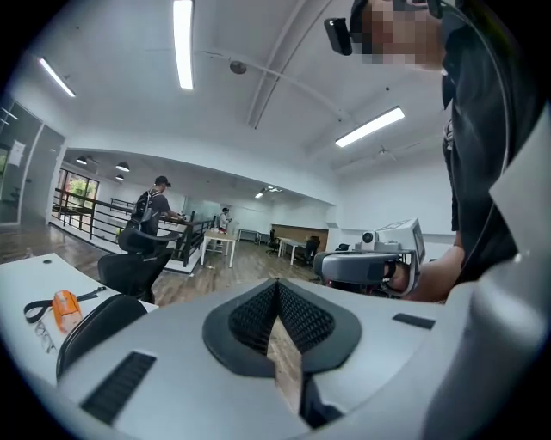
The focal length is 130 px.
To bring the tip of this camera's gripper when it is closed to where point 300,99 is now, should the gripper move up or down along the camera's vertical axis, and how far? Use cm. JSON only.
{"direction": "up", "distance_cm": 216.1}

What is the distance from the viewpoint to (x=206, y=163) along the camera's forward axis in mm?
2355

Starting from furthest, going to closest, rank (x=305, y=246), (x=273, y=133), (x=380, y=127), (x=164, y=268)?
(x=305, y=246)
(x=273, y=133)
(x=164, y=268)
(x=380, y=127)

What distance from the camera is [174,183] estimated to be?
5.623 metres

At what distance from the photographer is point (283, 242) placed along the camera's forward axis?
5.789m

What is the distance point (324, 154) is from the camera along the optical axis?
3230mm

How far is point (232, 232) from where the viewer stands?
267.47 inches

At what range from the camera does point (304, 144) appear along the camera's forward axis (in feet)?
10.382

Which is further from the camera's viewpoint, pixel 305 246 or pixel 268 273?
pixel 305 246

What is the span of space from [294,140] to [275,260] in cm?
405.8

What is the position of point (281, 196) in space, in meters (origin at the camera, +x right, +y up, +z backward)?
(0.282, 0.992, -6.804)

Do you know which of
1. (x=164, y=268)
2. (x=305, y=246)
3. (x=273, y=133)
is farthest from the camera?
(x=305, y=246)

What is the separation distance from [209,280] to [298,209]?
15.152ft

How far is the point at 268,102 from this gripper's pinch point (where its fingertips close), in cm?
286.1

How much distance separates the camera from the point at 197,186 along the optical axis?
6.018 meters

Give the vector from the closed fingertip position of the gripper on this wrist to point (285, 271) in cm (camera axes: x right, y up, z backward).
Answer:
(27.6, -162.4, -349.9)

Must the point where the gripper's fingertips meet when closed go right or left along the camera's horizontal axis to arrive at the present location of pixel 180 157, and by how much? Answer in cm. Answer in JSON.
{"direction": "left", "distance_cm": 197.3}

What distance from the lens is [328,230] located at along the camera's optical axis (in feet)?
13.053

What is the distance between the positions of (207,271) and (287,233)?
4.343 m

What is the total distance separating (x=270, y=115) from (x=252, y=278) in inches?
144.38

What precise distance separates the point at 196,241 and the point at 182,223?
125.0 cm

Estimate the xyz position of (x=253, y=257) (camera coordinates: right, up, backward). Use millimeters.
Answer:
(-837, -1606, -4639)

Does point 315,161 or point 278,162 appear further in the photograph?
point 315,161

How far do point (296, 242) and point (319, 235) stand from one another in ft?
3.437

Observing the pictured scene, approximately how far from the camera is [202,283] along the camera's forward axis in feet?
6.623

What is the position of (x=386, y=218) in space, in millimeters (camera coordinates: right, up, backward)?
(2406, -87, -2295)

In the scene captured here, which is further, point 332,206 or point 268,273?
point 332,206
